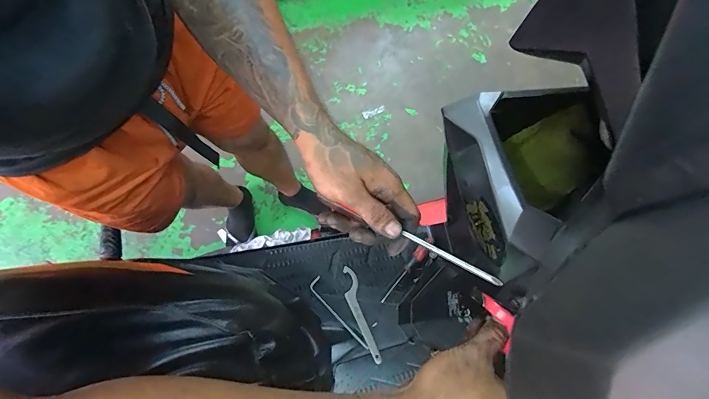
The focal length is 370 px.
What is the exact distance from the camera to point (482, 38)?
1491 mm

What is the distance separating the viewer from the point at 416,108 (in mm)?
1417

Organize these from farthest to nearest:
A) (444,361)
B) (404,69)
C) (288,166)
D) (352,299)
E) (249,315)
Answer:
(404,69), (288,166), (352,299), (249,315), (444,361)

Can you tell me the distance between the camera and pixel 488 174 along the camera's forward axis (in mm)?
341

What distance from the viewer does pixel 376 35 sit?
1528 mm

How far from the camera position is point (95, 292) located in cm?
34.0

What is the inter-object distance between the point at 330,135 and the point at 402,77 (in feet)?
4.009

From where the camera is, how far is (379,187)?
34.0 cm

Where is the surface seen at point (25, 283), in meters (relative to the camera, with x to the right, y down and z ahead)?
(-0.310, 0.079, 0.346)

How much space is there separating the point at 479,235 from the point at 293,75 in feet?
0.848

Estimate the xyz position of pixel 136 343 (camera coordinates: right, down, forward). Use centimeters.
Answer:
(-17.1, 11.3, 28.8)

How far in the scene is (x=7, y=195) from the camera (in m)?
1.237

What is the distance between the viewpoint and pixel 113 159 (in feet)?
1.651

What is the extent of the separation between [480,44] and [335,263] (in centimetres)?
119.5

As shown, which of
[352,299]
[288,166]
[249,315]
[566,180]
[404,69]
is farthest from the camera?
[404,69]

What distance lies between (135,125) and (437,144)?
1.088 m

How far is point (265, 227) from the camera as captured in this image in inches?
48.55

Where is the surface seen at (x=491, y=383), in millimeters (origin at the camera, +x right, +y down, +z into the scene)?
(105, 141, 281)

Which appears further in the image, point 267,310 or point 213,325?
point 267,310

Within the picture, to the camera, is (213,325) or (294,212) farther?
(294,212)

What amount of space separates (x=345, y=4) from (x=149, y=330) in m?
1.546

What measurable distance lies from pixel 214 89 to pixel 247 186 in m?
0.681

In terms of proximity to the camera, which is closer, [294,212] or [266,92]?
[266,92]
